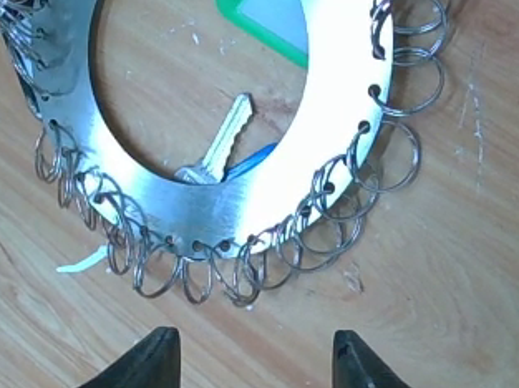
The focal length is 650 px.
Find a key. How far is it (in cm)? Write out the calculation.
Position in the image: (208, 173)
Edge pixels: (193, 183), (252, 110)
Apparent span = √((252 − 193)² + (183 − 110)²) = 94 px
Actual span ≈ 3.5 cm
Distance = focal length × actual span / apparent span = 650 × 3.5 / 94 = 24.2 cm
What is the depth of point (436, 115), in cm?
20.3
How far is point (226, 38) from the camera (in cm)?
22.2
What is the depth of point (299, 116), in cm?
21.1
